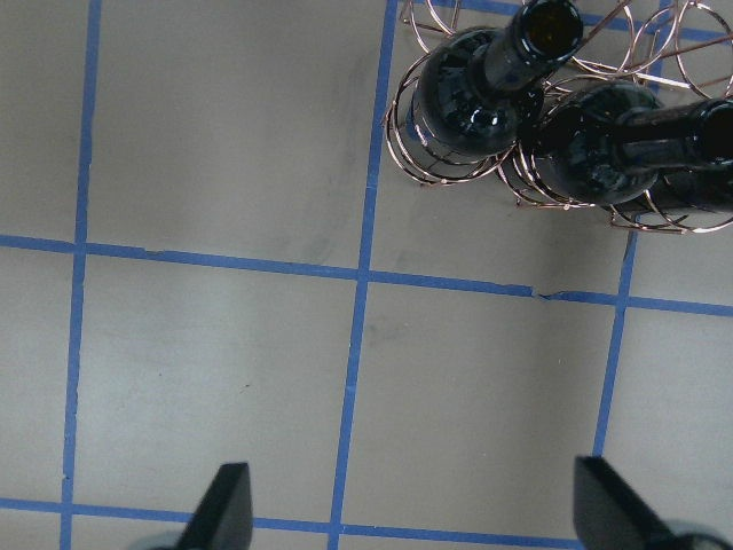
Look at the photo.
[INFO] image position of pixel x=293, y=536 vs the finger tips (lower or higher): lower
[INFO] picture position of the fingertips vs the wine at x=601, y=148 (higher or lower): lower
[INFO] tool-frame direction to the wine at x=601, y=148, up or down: up
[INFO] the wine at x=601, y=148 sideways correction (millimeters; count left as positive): -116
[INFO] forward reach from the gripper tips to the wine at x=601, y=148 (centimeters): 14.1
